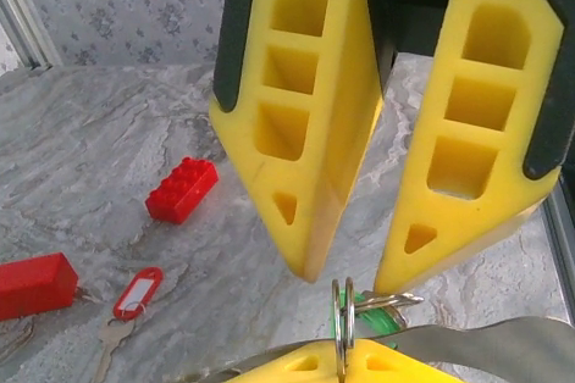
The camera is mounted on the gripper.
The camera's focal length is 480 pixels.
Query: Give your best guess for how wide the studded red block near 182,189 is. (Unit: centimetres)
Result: Just about 3.9 centimetres.
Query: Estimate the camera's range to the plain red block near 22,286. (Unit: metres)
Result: Roughly 0.329 metres.
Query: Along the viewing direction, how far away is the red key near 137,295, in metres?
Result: It's about 0.347 metres away.
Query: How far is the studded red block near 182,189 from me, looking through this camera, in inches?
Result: 16.1 inches.
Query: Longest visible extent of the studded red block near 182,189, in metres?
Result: 0.070 metres, roughly.
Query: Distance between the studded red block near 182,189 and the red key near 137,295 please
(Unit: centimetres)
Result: 10.0 centimetres or so.
